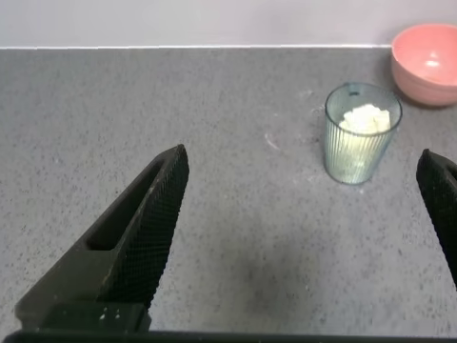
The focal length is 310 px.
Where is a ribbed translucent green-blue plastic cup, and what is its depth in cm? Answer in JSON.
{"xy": [355, 149], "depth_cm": 33.8}
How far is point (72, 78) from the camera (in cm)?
58.9
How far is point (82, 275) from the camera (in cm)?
6.8
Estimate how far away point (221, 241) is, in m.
0.376
